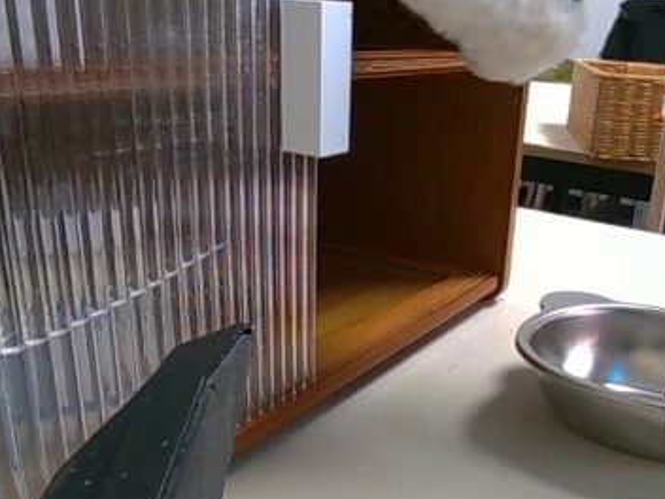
From where the picture was taken, the spot at pixel (318, 65) is about 11.4 in away.
The distance from the camera to the spot at pixel (448, 341) is 17.7 in.
The distance between the lens and the spot at pixel (182, 269) is 11.0 in.
The spot at pixel (23, 2) lies at roughly 8.6 in from the camera.
